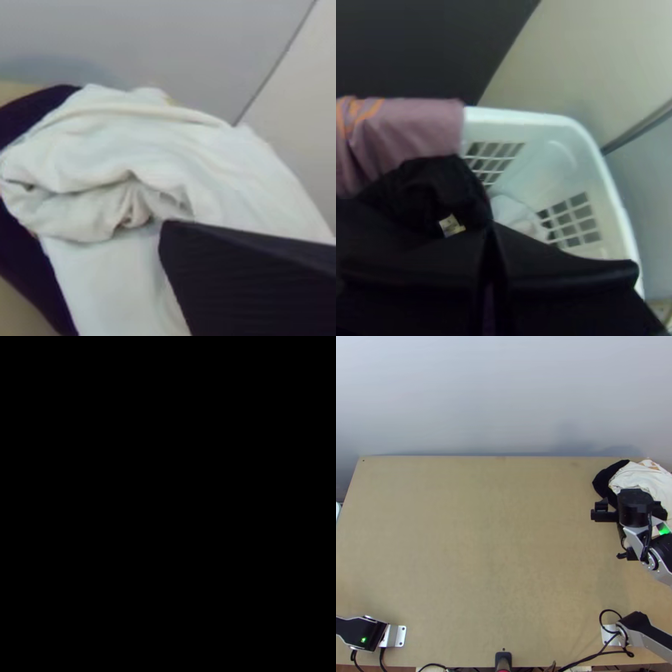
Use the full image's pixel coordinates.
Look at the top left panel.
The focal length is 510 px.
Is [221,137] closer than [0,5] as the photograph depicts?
Yes

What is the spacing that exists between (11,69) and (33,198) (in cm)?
32.0

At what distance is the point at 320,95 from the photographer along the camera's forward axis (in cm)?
93.5

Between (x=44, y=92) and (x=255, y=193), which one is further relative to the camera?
(x=44, y=92)

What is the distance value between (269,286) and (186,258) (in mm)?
27

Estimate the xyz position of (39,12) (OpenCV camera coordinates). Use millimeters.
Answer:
(-143, -177, 542)

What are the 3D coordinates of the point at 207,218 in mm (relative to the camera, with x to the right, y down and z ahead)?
(23, 29, 286)

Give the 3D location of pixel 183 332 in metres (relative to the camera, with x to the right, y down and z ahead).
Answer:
(0.014, 0.101, 0.303)

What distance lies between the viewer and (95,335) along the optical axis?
284 millimetres

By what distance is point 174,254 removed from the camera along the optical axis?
0.350 ft

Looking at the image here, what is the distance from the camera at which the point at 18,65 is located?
588mm

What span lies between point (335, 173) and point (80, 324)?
109.5 centimetres

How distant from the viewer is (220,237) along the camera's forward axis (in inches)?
3.54

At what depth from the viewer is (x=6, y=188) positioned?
1.034 feet

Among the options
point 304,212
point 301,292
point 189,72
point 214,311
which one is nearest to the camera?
point 301,292

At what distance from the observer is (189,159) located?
317mm

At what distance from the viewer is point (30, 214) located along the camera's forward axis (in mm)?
319

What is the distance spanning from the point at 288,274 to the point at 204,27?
2.091 feet

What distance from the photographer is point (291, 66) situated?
0.821 metres

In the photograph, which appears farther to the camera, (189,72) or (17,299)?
(189,72)

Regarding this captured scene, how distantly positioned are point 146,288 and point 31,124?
169 millimetres

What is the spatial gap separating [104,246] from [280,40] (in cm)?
56.1

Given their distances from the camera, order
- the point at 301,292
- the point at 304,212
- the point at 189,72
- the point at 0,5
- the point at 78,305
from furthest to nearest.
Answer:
the point at 189,72 > the point at 0,5 > the point at 304,212 > the point at 78,305 > the point at 301,292
